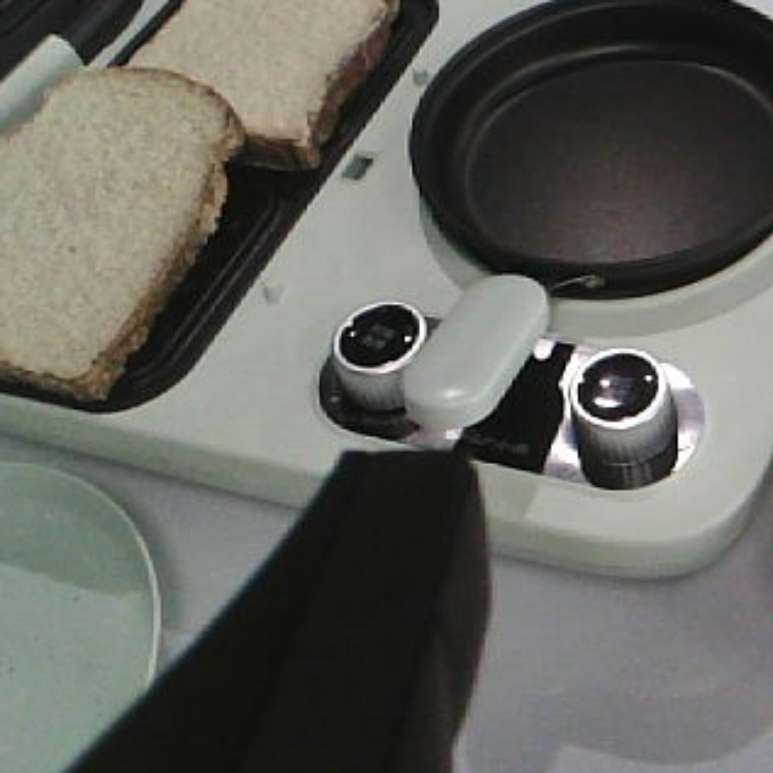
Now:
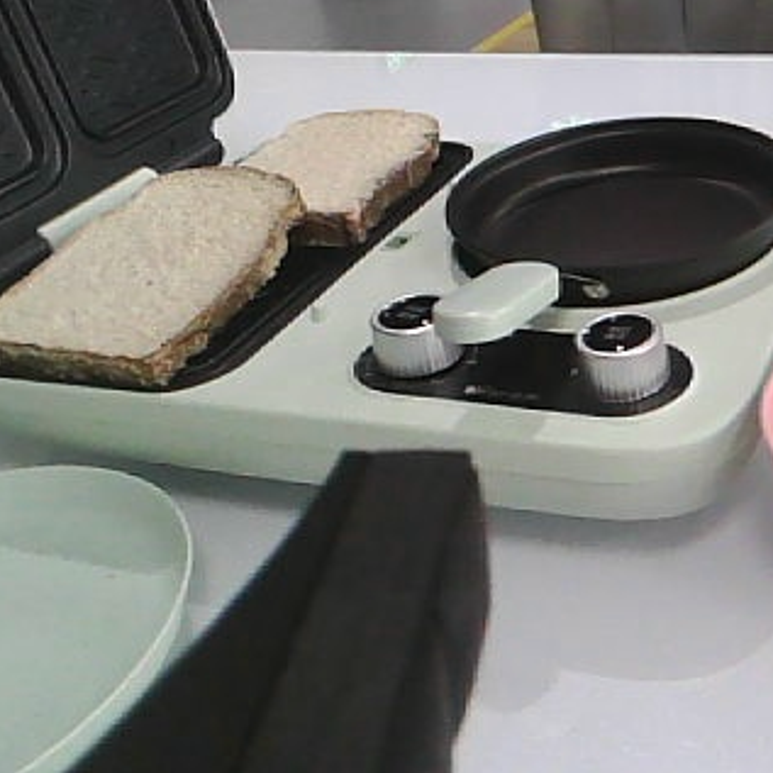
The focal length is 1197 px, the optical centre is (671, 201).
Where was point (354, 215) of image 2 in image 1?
[304, 141]
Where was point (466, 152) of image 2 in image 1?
[431, 6]
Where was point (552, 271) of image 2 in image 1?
[539, 297]
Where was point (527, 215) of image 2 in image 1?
[506, 124]
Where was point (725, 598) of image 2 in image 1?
[734, 656]
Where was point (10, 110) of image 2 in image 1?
out of view
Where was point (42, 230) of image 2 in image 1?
out of view
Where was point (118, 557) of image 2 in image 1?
[82, 571]
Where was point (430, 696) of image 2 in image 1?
on the gripper
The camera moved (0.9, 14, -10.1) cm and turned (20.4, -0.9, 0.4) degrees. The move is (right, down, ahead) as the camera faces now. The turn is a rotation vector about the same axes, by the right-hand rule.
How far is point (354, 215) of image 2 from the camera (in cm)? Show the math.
Match in image 1: (304, 141)
Lens distortion: small
With the camera's turn undone = (304, 141) rotated by (-20.4, 0.9, -0.4) degrees = (309, 581)
Parallax in y = 581 - 215 = 366 px
Pixels from centre = 581 - 201 = 380 px
Depth = (focal length · move down - pixels from centre · move ahead) / parallax = (1197 · 14 - 380 · (-10.1)) / 366 = (16758 - (-3838)) / 366 = 20596 / 366 = 56.3 cm
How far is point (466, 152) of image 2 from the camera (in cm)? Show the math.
Match in image 1: (431, 6)
Lens distortion: small
With the camera's turn undone = (431, 6) rotated by (-20.4, 0.9, -0.4) degrees = (449, 438)
Parallax in y = 438 - 152 = 286 px
Pixels from centre = 438 - 201 = 237 px
Depth = (focal length · move down - pixels from centre · move ahead) / parallax = (1197 · 14 - 237 · (-10.1)) / 286 = (16758 - (-2393.7)) / 286 = 19151.7 / 286 = 67.0 cm
